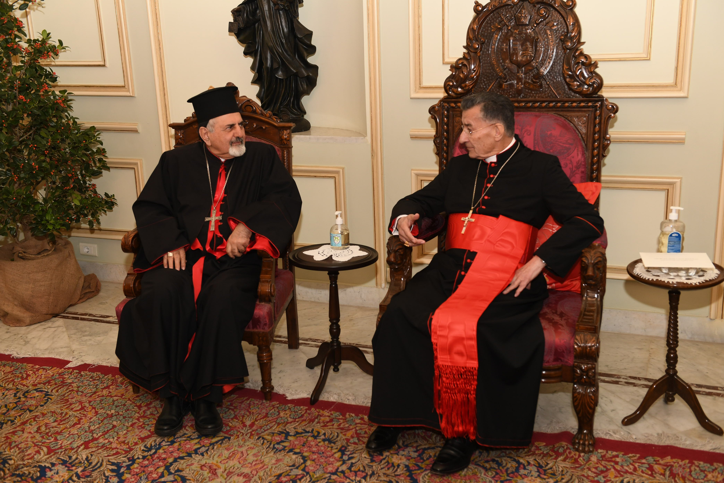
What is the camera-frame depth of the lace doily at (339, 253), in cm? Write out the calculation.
Edges: (303, 252), (368, 253)
Actual size across the line of sight ≈ 34.1 cm
Size in pixels = √((368 − 303)² + (253 − 252)²) = 65 px
Focal length ≈ 620 px
Distance = focal length × actual size / size in pixels = 620 × 34.1 / 65 = 325.3 cm
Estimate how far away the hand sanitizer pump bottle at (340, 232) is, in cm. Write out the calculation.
Edges: (338, 210), (339, 249)
Actual size across the line of sight ≈ 20.6 cm
Size in pixels = √((339 − 338)² + (249 − 210)²) = 39 px
Distance = focal length × actual size / size in pixels = 620 × 20.6 / 39 = 327.5 cm
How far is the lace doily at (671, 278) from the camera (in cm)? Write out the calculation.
Edges: (633, 270), (717, 276)
Actual size across the line of sight ≈ 36.6 cm
Size in pixels = √((717 − 633)² + (276 − 270)²) = 84 px
Distance = focal length × actual size / size in pixels = 620 × 36.6 / 84 = 270.1 cm
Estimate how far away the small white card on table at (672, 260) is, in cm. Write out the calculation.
Edges: (641, 259), (710, 260)
Actual size across the line of sight ≈ 29.6 cm
Size in pixels = √((710 − 641)² + (260 − 259)²) = 69 px
Distance = focal length × actual size / size in pixels = 620 × 29.6 / 69 = 266.0 cm
